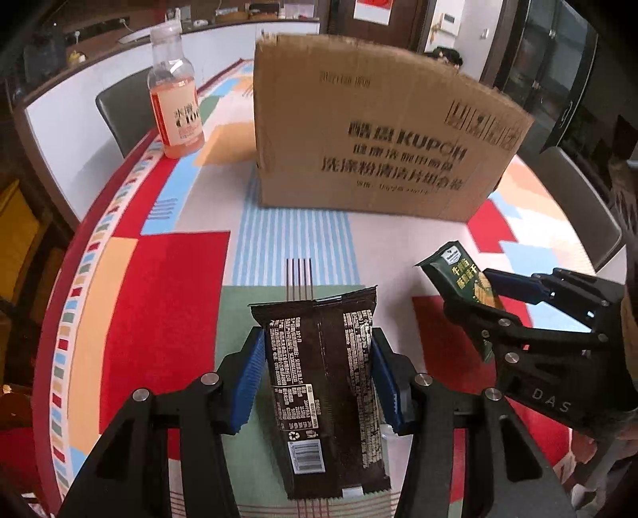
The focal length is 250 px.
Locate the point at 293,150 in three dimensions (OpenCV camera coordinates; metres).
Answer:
(-0.017, -0.091, 0.169)

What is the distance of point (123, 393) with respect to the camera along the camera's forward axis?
0.394 ft

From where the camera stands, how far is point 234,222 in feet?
0.699

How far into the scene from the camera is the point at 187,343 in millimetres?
151

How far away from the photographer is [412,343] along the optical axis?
16.7cm

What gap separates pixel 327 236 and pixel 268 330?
11.8cm

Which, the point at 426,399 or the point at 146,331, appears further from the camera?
the point at 146,331

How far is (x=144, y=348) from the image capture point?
14.3 cm

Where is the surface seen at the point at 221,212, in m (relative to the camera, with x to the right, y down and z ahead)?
(-0.092, -0.057, 0.219)

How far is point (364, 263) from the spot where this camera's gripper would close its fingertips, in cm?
9.2

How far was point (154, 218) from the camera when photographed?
20.9cm

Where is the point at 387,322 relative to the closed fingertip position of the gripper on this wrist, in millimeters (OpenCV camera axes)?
(53, 4, 44)

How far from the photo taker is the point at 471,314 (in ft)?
0.406

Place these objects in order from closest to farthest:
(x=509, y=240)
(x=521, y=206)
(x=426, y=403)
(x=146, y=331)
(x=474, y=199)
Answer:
(x=426, y=403), (x=146, y=331), (x=474, y=199), (x=509, y=240), (x=521, y=206)

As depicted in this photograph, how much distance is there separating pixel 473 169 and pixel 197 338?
26.7cm

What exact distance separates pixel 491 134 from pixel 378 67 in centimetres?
11.1

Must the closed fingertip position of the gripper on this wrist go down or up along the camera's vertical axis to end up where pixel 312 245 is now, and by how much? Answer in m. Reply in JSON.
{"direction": "up", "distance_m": 0.056}

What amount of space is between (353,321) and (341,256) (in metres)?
0.092

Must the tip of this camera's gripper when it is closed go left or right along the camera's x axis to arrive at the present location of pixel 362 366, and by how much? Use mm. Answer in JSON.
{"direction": "right", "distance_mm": 23}

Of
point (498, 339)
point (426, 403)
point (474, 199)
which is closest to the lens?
point (426, 403)

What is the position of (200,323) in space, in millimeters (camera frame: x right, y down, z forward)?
(-83, 38, 160)

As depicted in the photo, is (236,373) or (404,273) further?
(404,273)

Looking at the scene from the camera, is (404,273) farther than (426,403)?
Yes

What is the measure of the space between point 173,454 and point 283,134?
0.772ft

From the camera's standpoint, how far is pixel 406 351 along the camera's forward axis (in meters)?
0.164

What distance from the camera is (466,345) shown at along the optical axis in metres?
0.168

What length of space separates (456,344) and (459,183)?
0.145m
